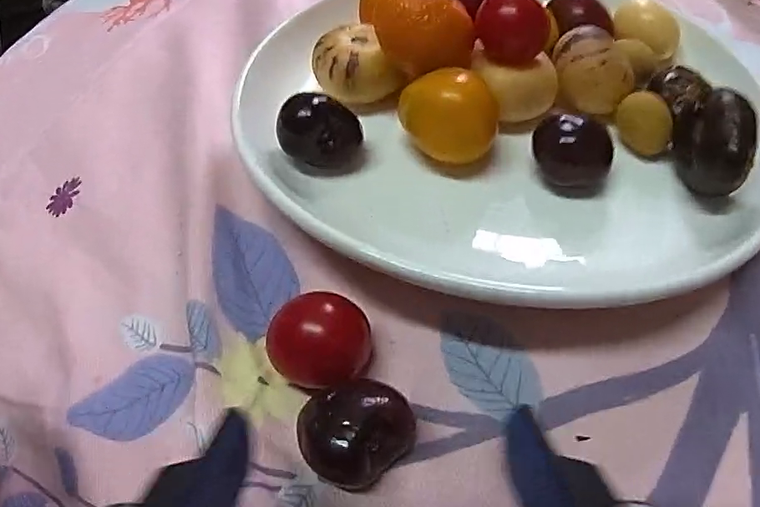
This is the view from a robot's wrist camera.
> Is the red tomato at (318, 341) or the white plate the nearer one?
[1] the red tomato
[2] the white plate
[1] the red tomato
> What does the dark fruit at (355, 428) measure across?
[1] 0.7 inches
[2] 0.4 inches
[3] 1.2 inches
[3] 1.2 inches
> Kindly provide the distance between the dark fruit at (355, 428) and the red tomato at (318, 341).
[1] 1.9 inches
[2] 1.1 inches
[2] 1.1 inches
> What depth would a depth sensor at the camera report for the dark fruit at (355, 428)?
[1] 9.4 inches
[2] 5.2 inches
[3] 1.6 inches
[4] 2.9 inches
[2] 5.2 inches
